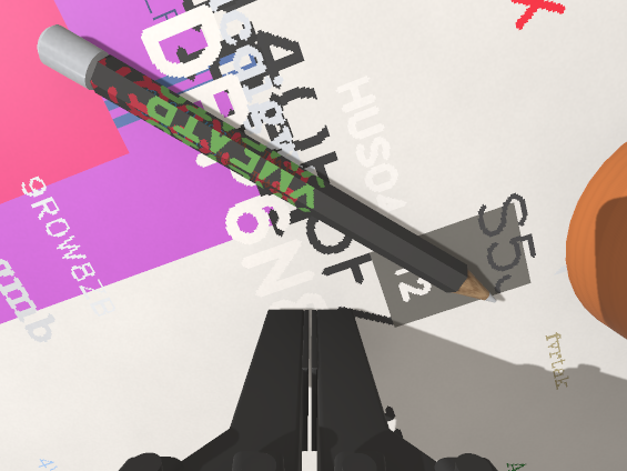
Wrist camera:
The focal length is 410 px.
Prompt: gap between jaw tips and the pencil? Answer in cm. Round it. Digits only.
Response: 5

